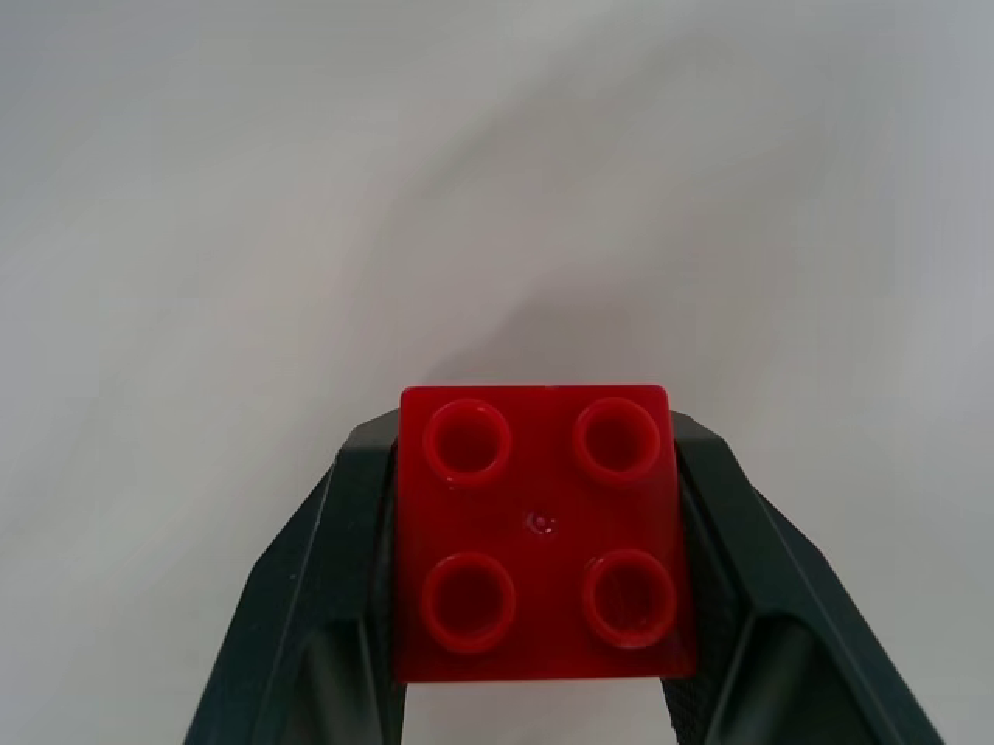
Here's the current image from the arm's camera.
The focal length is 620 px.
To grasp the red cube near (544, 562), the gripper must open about 3.1 cm.
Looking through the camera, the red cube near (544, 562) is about 6.6 cm away.
